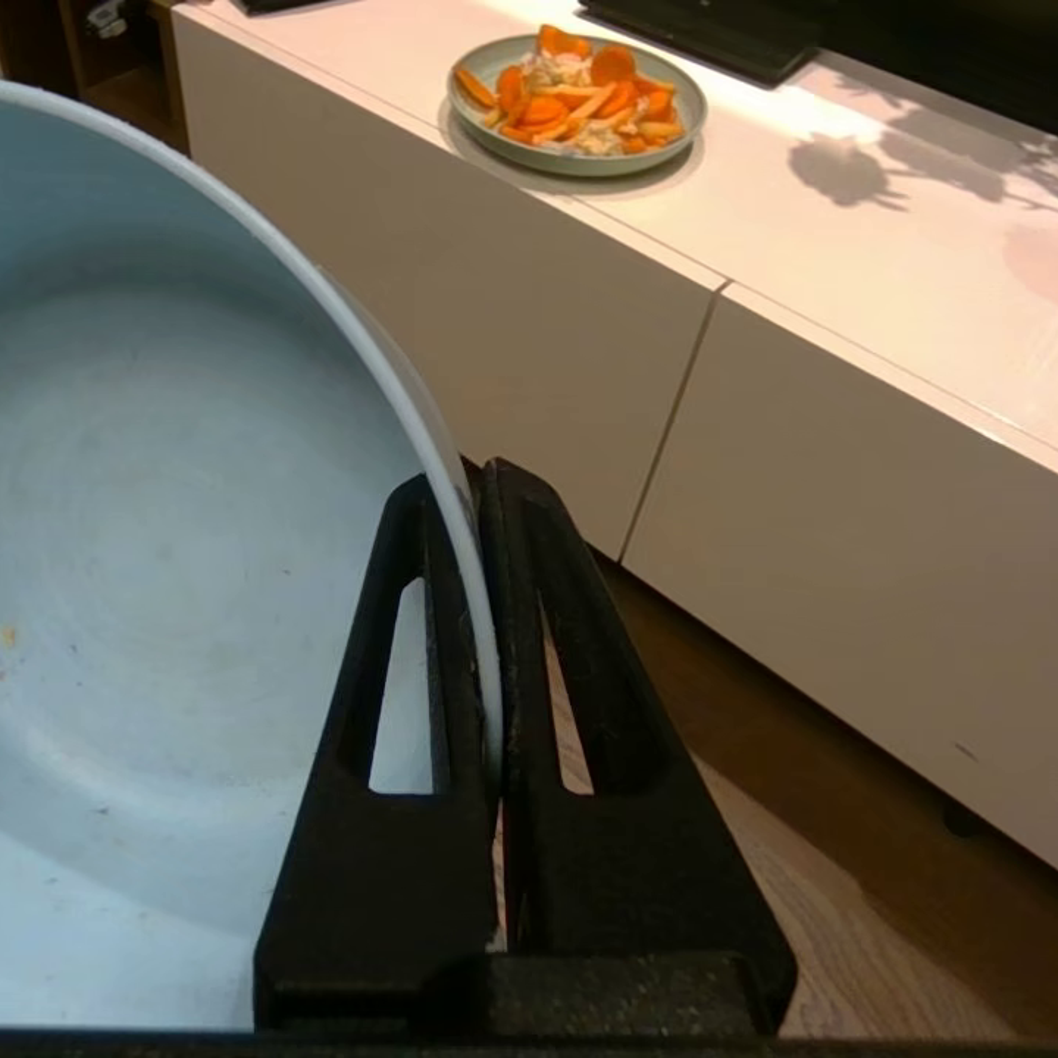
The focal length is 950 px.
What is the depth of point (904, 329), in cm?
60.4
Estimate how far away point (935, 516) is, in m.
0.600
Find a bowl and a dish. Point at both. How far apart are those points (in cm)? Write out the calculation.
Bowl: pixel (512, 49), depth ≈ 77.1 cm
Dish: pixel (576, 105), depth ≈ 72.0 cm
Difference in the image plane ≈ 8.2 cm
Depth difference = 77.1 − 72.0 = 5.1 cm
Straight-line distance = √(difference in the image plane² + depth difference²) = √(8.2² + 5.1²) = 9.7 cm
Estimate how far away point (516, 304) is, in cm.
76.3
